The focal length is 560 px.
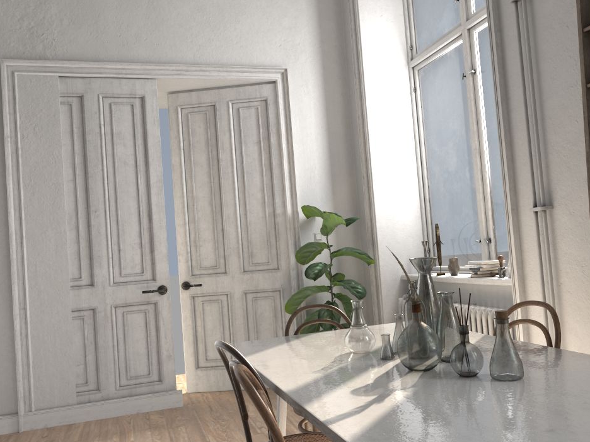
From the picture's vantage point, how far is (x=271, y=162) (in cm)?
517

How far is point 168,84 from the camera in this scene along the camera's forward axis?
5.10 meters

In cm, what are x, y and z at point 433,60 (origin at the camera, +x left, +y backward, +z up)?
(-121, -486, 140)

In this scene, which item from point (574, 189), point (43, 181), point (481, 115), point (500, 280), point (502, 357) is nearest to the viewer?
point (502, 357)

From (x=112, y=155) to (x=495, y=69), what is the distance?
10.2 ft

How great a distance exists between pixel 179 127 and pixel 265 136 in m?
0.82

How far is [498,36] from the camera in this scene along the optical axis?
3.22 metres

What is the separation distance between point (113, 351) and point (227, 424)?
120 cm

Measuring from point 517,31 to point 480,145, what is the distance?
4.34 ft

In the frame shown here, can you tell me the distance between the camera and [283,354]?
2.47 m

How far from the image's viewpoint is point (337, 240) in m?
5.25

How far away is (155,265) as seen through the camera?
4.77m

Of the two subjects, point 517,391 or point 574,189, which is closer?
point 517,391

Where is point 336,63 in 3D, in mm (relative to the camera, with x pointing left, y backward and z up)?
(-398, -5381, 1519)

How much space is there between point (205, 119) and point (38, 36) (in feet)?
4.99

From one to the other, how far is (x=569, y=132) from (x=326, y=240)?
275 centimetres

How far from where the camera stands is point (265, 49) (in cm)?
518

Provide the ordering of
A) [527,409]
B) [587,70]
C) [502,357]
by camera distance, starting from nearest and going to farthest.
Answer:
[527,409]
[502,357]
[587,70]

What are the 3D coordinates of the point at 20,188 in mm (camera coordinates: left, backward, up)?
(2181, -4487, 258)

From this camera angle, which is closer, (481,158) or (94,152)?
(481,158)

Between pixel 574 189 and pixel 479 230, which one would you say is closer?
pixel 574 189

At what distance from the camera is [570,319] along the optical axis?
2827 millimetres

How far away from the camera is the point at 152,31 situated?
490cm
